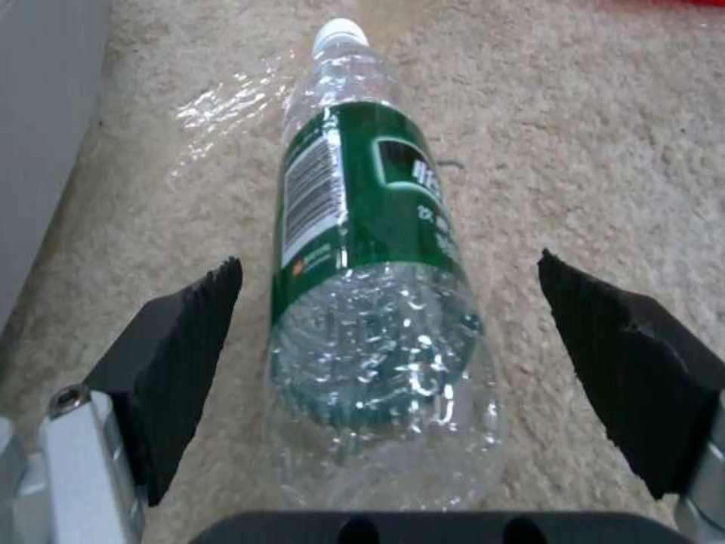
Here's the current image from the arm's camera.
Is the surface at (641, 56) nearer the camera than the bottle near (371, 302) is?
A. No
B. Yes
A
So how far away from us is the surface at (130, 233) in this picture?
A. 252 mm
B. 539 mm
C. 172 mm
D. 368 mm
C
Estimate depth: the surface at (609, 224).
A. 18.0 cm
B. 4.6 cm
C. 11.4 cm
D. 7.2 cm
A
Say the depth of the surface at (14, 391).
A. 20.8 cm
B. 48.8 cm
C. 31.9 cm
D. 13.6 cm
D
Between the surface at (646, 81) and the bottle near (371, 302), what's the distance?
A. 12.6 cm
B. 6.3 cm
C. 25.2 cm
C
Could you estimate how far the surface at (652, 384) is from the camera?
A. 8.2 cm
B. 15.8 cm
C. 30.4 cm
A
